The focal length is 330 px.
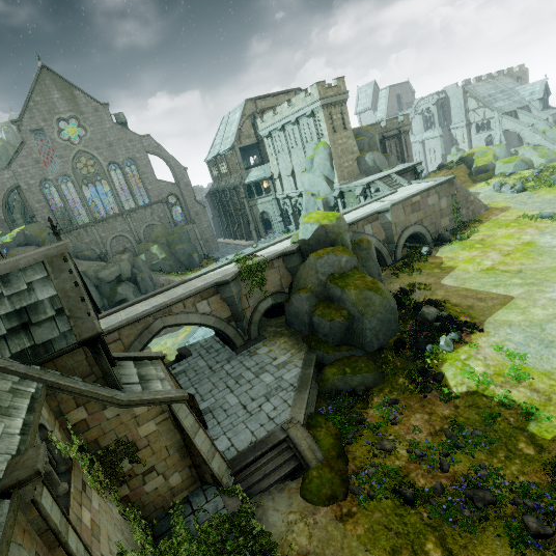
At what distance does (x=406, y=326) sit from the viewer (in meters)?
18.9

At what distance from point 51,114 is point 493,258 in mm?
51558

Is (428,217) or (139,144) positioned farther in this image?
(139,144)

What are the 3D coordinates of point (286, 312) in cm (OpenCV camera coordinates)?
(55, 239, 2313)

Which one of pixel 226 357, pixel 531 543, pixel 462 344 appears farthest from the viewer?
pixel 226 357

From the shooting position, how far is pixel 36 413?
314 inches

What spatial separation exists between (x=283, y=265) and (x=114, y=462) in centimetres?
1522

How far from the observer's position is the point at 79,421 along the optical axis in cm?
1029

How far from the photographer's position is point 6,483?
221 inches

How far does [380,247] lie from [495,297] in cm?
940

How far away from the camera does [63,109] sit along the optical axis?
41642 millimetres

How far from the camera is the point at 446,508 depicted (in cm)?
1112

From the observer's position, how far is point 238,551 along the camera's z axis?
10275 millimetres

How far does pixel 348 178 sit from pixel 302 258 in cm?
1862

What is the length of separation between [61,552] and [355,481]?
9.87 metres

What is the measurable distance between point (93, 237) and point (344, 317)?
40.9m

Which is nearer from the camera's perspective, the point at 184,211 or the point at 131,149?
the point at 131,149

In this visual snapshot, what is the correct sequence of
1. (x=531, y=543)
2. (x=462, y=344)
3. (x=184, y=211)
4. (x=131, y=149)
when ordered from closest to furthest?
(x=531, y=543), (x=462, y=344), (x=131, y=149), (x=184, y=211)

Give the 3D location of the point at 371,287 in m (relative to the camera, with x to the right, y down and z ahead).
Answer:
(5.02, 0.52, 18.34)

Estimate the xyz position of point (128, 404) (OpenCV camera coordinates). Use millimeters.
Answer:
(-5023, 4199, 10845)

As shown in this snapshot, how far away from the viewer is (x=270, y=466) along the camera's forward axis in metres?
13.7

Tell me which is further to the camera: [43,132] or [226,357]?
[43,132]

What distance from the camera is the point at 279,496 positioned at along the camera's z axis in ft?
42.0
